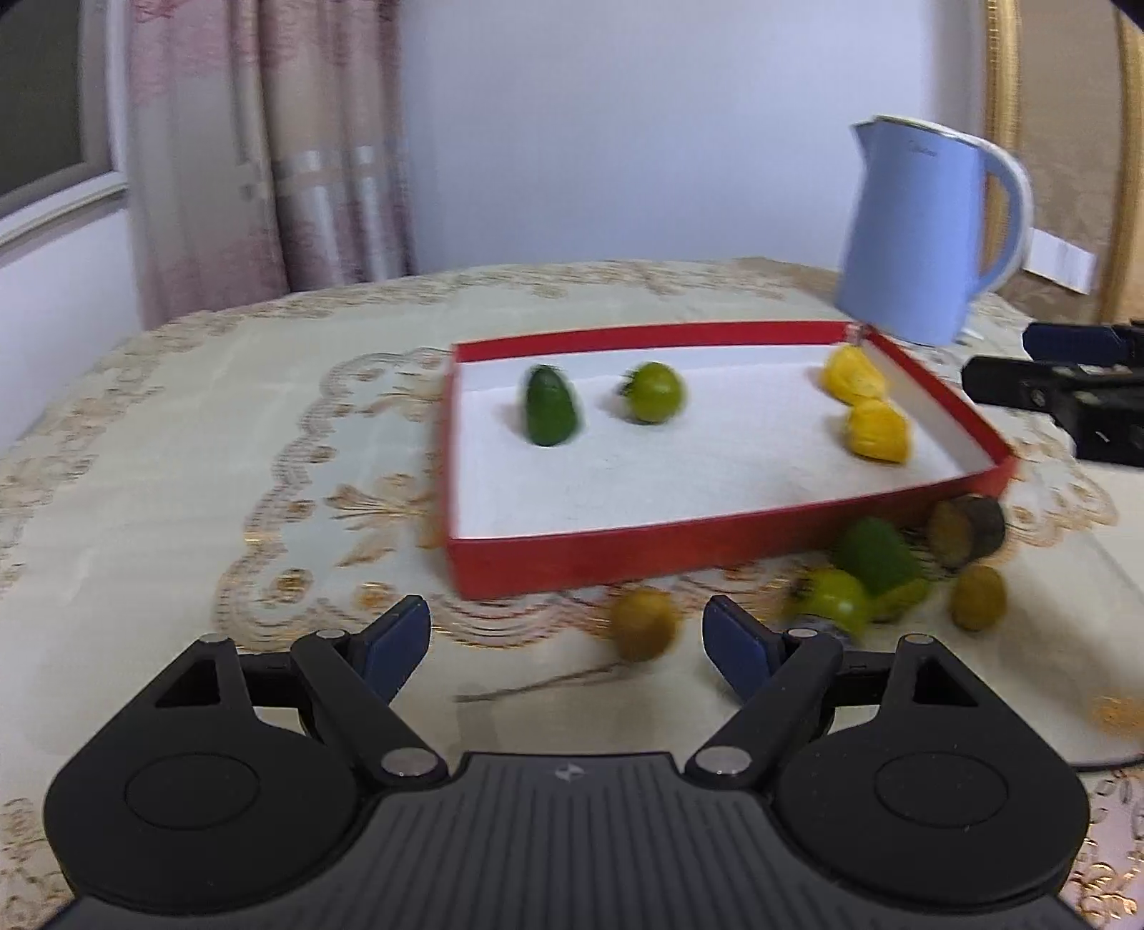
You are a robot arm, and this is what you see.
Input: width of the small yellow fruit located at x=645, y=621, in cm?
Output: 2.6 cm.
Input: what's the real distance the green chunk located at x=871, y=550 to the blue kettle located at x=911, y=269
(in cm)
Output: 39.4 cm.
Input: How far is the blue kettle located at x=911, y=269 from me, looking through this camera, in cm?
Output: 42.3 cm.
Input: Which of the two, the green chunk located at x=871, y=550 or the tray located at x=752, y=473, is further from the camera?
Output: The tray.
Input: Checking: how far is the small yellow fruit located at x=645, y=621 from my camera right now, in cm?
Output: 18.3 cm.
